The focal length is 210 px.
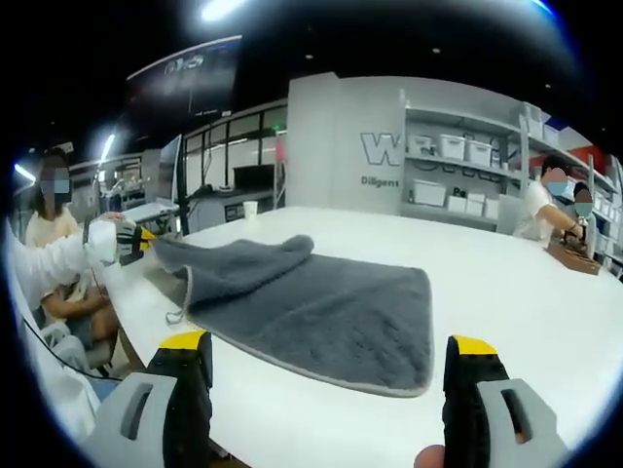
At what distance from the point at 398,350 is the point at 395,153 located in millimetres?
2780

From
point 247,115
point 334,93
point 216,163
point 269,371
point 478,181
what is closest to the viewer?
point 269,371

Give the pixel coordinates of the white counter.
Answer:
[506, 283]

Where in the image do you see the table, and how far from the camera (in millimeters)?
(486, 283), 375 millimeters

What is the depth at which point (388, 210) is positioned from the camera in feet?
9.030

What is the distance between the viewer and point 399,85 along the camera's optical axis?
2124 millimetres

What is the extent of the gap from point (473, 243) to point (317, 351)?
791mm

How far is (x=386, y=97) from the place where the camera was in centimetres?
226.4

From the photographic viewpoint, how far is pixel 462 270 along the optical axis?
0.448 m

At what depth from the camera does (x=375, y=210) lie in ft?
9.266

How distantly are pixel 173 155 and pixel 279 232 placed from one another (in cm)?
48.9

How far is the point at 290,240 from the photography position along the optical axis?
542mm

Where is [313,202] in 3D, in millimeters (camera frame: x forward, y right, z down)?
(2986, -128, -603)

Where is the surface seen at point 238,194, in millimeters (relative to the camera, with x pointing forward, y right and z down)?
(2425, -1081, -625)

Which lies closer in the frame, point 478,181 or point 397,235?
point 397,235

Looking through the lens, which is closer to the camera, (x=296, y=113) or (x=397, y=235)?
(x=397, y=235)

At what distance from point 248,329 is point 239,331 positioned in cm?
1.3

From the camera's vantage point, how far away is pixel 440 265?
48.3cm

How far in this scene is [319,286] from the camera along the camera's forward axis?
0.380 metres
